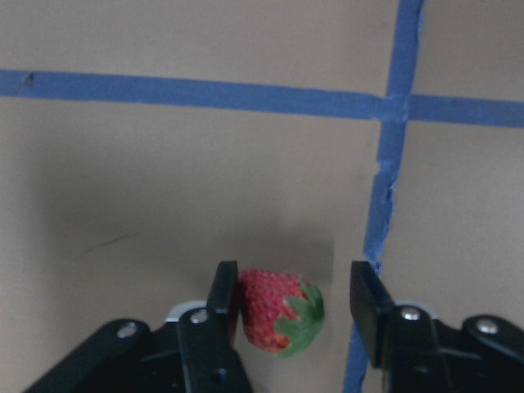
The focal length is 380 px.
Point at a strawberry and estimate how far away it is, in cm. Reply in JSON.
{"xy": [282, 309], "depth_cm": 13.4}
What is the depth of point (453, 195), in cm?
15.3
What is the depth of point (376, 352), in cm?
12.1
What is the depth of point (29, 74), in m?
0.141
